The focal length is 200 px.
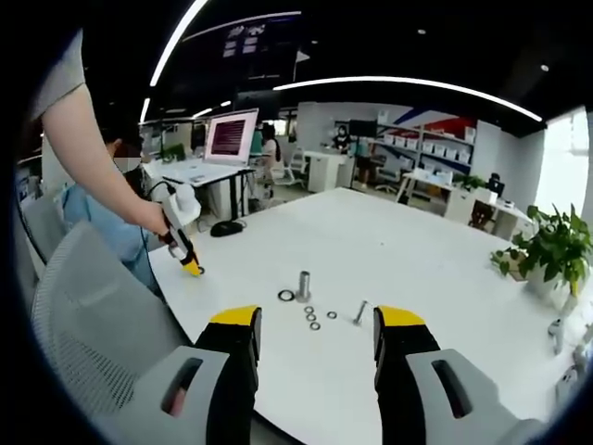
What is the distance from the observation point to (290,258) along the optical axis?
51.2 cm

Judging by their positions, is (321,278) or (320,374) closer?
(320,374)

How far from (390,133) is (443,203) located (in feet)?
7.820

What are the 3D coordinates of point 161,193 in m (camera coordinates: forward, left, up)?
(0.306, 0.301, 0.058)

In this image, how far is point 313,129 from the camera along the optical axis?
5.836 m

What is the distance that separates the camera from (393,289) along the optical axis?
0.414 meters

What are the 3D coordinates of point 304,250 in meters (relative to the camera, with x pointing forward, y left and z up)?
(0.551, 0.020, -0.081)

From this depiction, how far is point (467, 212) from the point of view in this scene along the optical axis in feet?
7.099

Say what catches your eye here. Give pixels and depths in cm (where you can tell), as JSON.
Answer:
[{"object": "grey mesh chair", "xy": [83, 315]}, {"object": "stud", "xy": [304, 285], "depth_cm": 36.0}]

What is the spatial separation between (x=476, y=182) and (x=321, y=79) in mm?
3688

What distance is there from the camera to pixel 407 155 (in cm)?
450.7

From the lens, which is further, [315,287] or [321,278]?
[321,278]

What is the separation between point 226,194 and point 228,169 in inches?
58.58

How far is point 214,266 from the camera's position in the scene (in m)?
0.437

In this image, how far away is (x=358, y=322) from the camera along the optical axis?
32.3cm

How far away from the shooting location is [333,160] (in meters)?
3.601

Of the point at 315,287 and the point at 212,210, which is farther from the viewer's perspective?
the point at 212,210

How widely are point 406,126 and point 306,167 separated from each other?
3025mm
